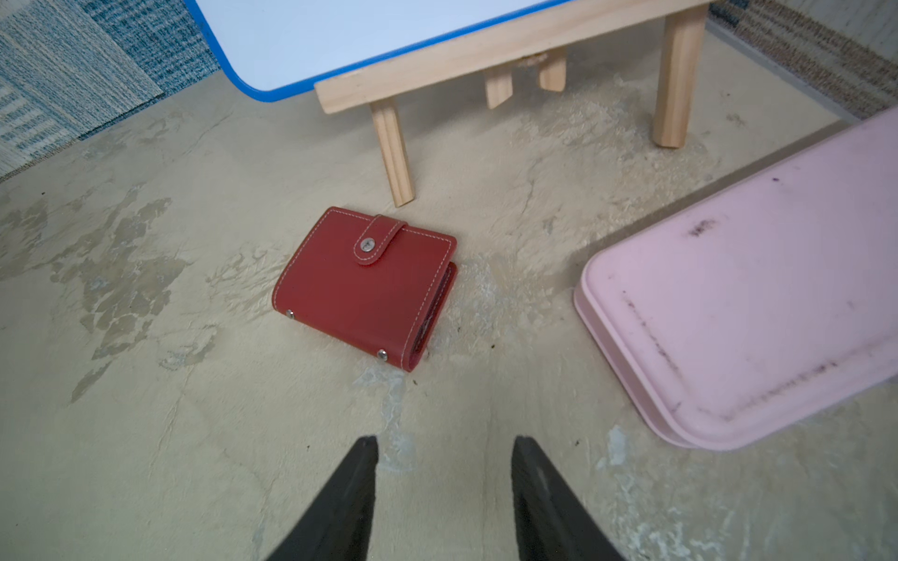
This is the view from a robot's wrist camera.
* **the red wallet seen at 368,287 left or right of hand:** Left.
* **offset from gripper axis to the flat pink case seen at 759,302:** Right: 13.3 cm, then up: 2.0 cm.
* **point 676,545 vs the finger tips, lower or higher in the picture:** Lower.
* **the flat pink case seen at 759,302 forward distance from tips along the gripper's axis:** 5.3 cm.
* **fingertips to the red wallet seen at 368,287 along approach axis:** 10.9 cm.
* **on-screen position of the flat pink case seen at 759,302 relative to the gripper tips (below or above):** Above.
